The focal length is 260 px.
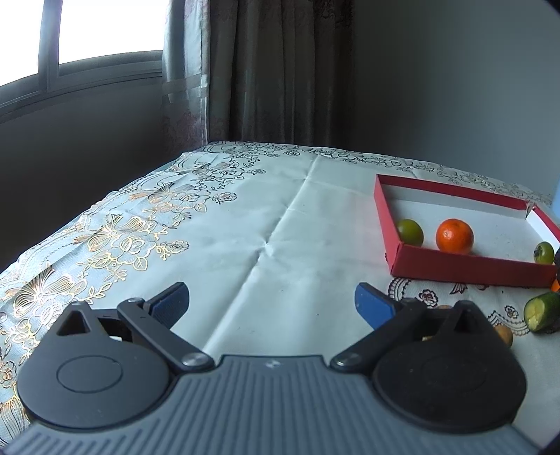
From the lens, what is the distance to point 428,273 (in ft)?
0.65

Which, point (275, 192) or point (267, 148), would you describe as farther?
point (267, 148)

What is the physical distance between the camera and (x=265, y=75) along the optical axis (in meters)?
0.73

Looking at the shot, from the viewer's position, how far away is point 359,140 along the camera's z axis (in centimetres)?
123.4

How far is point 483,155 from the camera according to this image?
824 millimetres

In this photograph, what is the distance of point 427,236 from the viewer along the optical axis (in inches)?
10.41

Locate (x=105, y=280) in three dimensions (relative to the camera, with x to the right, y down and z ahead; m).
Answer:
(-0.151, 0.054, 0.197)

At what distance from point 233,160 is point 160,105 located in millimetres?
413

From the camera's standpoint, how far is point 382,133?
1.14 meters

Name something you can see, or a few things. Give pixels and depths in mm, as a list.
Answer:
- box [455, 265]: 187 mm

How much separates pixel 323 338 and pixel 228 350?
0.206 feet

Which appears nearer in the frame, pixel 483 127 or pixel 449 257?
pixel 449 257

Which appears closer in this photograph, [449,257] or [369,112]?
[449,257]

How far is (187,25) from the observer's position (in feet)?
1.79

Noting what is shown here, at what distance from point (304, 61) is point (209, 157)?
585 millimetres

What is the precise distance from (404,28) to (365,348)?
134.2 cm

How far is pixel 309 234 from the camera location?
27.1cm

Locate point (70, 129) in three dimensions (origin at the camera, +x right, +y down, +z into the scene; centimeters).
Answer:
(-55.8, -25.5, 52.6)
